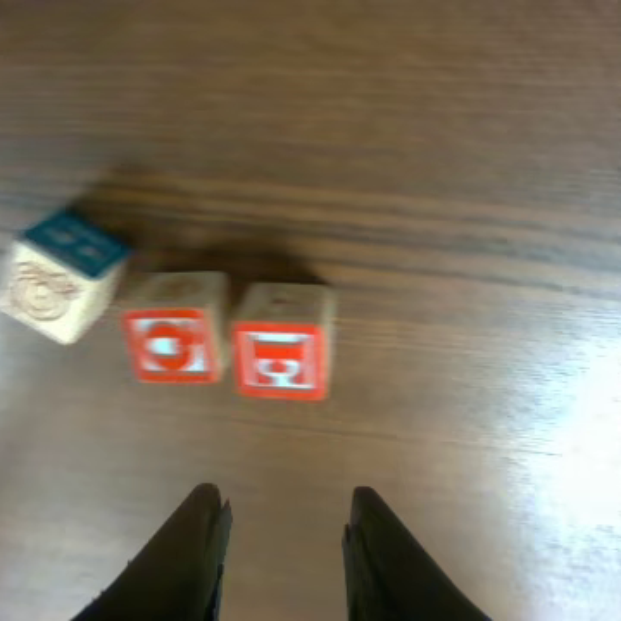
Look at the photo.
[INFO] approach-axis distance from fingertips to the blue-faced cube: 104 mm.
[INFO] the blue-faced cube alignment move from the gripper axis: Left: 72 mm / up: 8 mm.
